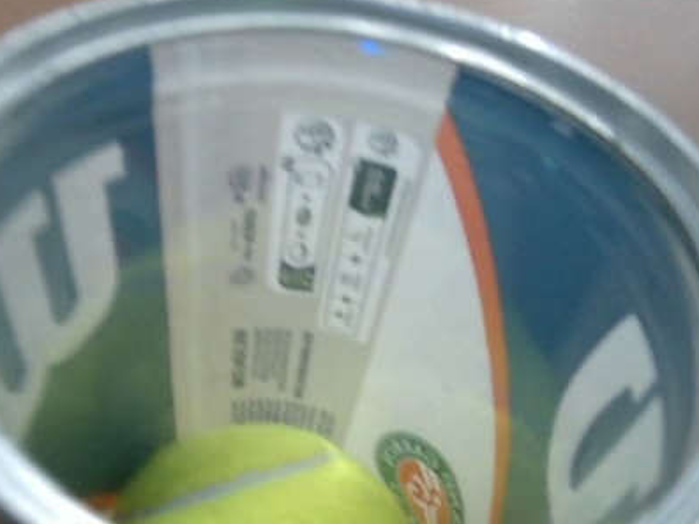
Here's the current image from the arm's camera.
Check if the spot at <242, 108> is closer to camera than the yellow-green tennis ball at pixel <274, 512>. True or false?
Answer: true
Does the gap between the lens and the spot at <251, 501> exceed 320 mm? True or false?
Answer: false
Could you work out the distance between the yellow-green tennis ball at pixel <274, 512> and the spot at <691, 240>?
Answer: ~121 mm
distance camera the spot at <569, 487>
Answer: ~140 mm
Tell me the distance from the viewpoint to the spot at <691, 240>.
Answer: ~120 mm
